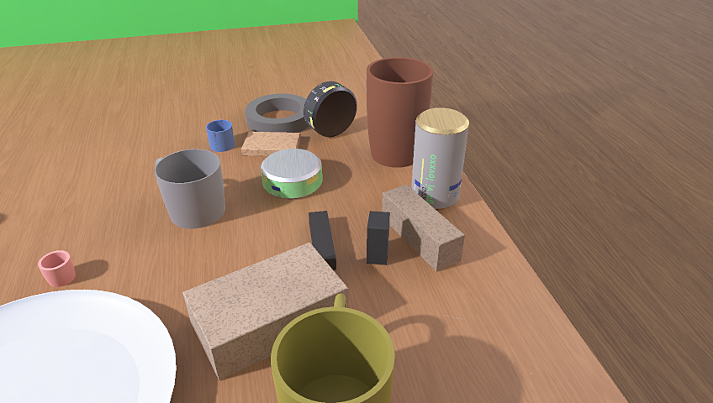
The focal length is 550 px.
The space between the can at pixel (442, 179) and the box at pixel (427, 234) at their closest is 18 millimetres.
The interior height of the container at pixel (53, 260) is 26 millimetres.
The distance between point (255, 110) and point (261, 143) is 94 millimetres.
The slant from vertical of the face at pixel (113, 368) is 90 degrees.
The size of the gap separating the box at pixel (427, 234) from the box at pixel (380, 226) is 24 millimetres.
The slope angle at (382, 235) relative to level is 90 degrees.
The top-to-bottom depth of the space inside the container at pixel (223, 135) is 28 millimetres.
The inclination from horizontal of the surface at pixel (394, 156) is 83 degrees.
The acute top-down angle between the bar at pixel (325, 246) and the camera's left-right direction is 81 degrees.
